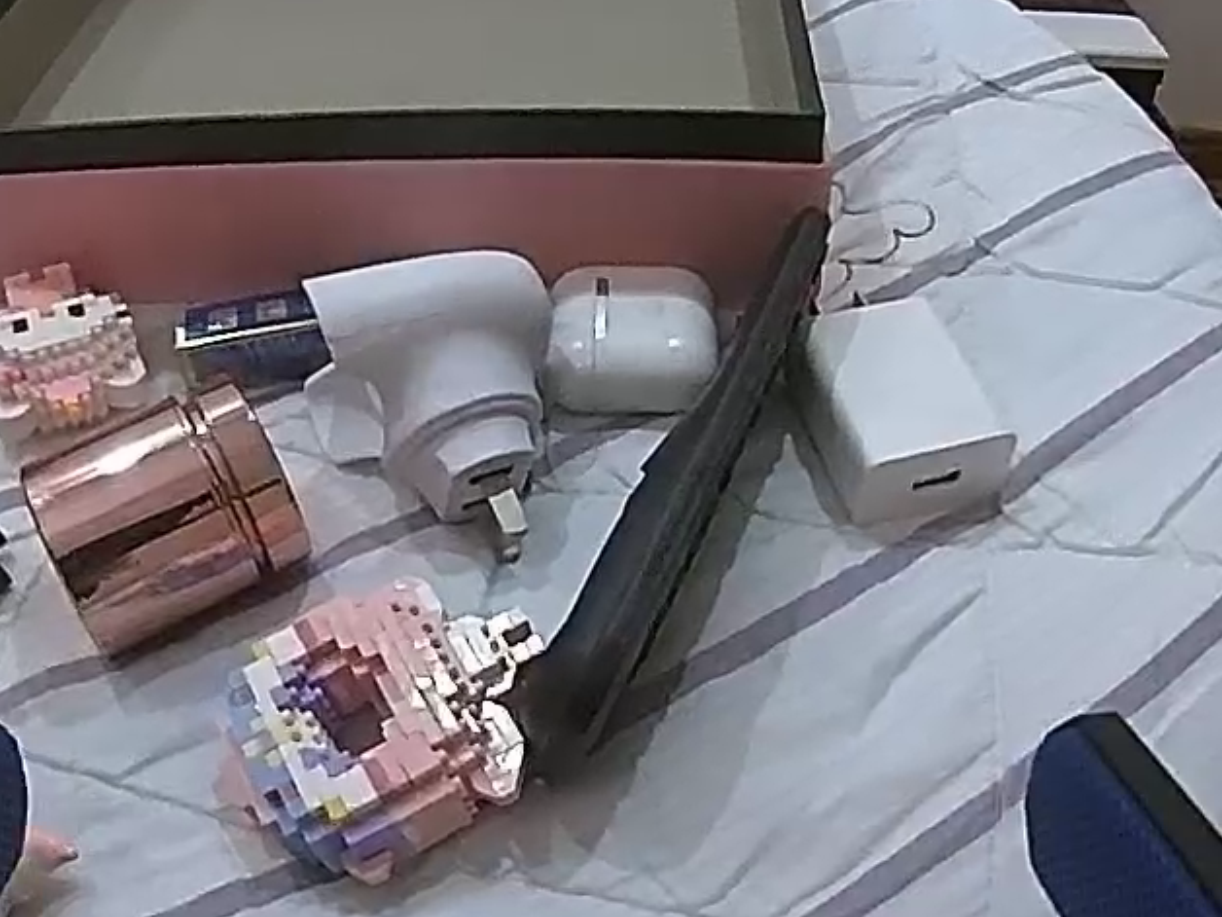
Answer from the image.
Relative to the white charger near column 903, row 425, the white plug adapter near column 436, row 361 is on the left in the image.
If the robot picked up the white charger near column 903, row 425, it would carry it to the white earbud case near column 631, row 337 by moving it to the left in the frame.
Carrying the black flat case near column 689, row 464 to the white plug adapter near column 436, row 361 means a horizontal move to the left in the frame.
